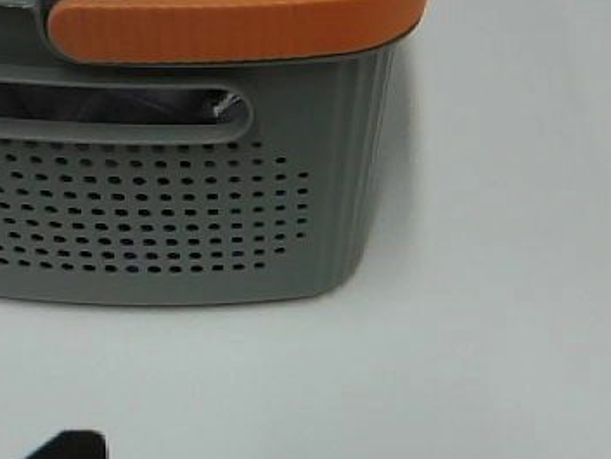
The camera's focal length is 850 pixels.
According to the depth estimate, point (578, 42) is 0.651 m from the camera.
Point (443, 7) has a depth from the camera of 0.677 m.
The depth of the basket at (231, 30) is 0.316 m.
